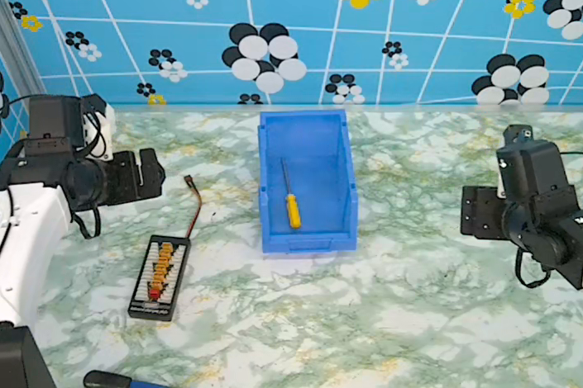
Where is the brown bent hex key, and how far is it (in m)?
(187, 177), 1.115 m
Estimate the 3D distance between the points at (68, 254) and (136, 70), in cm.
39.1
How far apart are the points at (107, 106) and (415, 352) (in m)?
0.569
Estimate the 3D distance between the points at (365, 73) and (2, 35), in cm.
67.9
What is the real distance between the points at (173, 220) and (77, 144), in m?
0.382
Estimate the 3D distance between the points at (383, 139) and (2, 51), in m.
0.729
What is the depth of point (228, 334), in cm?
92.8
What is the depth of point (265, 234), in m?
0.961
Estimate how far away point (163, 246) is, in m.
0.998
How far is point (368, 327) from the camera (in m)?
0.932
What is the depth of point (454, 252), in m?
1.018
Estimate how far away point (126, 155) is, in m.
0.782
